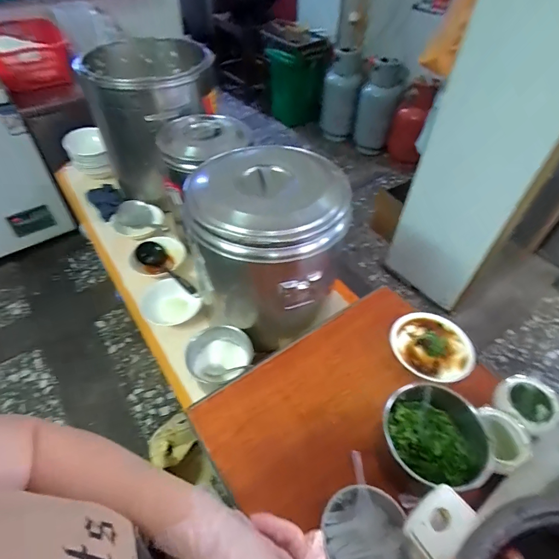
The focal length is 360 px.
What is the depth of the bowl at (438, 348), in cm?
80.2
